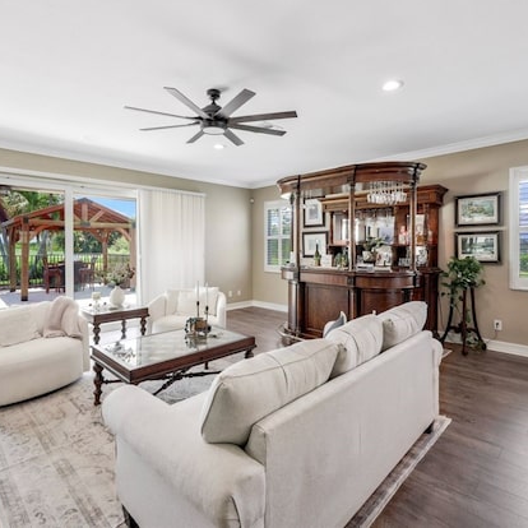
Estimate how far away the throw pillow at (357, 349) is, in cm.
179.4
